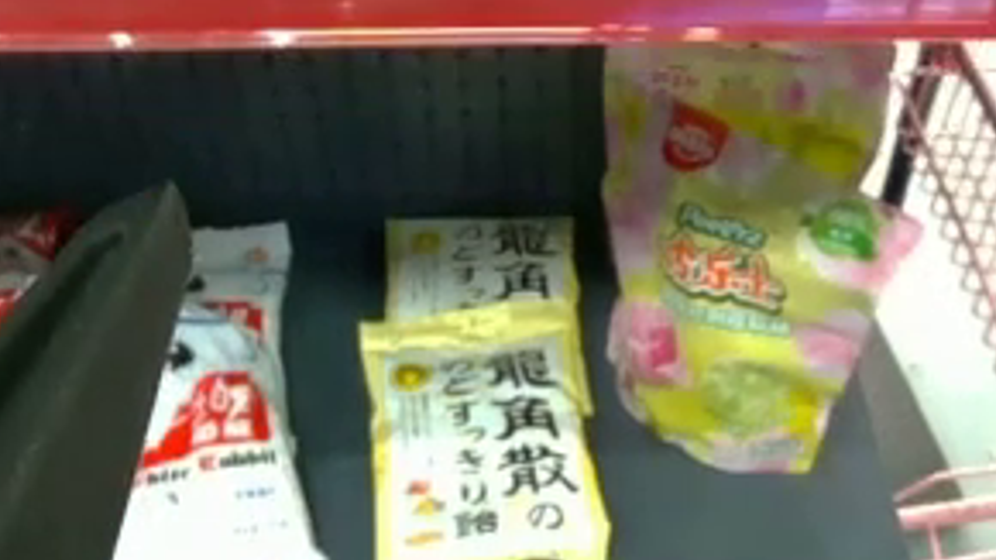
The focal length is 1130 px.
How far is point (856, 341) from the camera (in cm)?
56.6
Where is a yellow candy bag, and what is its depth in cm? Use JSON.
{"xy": [485, 468], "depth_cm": 61.8}
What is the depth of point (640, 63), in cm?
64.4
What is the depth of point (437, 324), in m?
0.699
